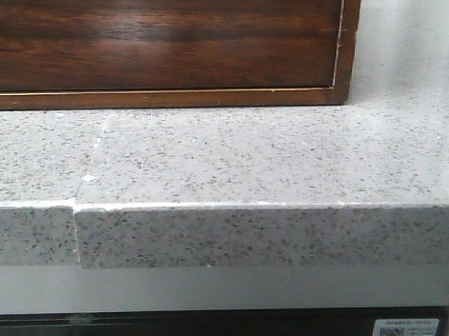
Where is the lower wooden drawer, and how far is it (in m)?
(29, 19), 0.322 m
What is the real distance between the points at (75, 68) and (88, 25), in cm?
3.2
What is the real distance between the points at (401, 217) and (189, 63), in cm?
17.3
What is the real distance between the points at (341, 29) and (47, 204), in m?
0.224
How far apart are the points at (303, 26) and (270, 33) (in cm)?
2.3
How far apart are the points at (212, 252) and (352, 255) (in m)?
0.074
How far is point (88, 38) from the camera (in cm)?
32.7
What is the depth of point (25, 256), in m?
0.252
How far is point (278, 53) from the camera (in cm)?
33.3
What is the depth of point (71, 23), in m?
0.323
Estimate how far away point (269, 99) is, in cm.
34.4
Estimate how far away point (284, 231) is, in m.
0.242
